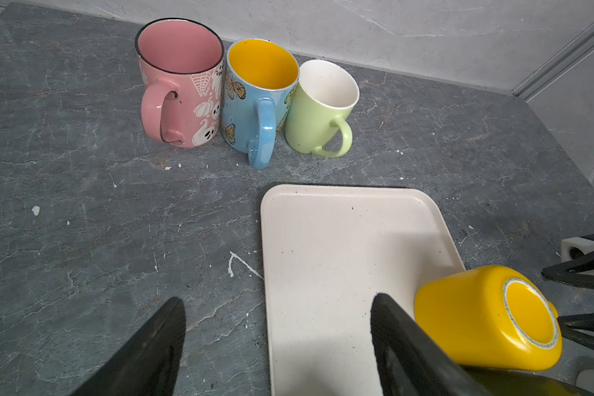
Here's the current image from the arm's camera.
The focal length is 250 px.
From the camera's view, which side of the gripper is the green mug at [326, 93] on, left or right?
right

Which direction, left or right, in the camera's frame, would you tell someone to slide the gripper so it sits level with the yellow mug at [482, 311] side to side?
right

To crop this photo so the yellow mug at [482, 311] stays in but the blue butterfly mug at [263, 70] is cut off, which side should I trim from, left or right?
left

Would the green mug at [326, 93] survive a crop that discards everything to the left of the gripper?
yes

Compared with the yellow mug at [482, 311], does the blue butterfly mug at [263, 70] need the focus ring turned more toward minimum focus?
no

